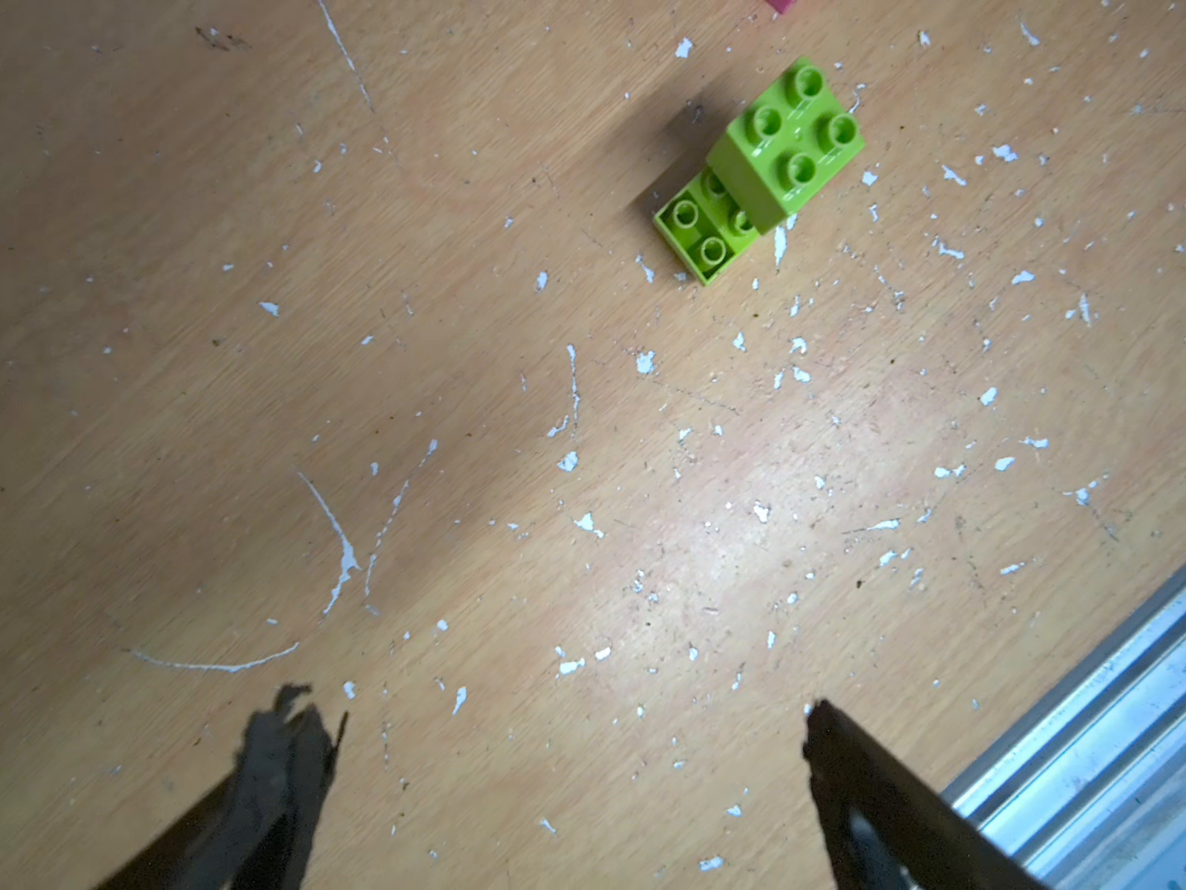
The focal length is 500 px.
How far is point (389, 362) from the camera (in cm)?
20.1
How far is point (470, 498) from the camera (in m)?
0.207
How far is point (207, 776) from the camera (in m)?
0.209
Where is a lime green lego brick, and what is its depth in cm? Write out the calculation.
Location: (795, 136)
Edge pixels: (749, 108), (822, 186)
Size in the image = √((822 - 749)² + (186 - 108)²) = 107 px
True size ≈ 3.1 cm
Distance from the camera = focal length × true size / size in the image = 500 × 3.1 / 107 = 14.5 cm
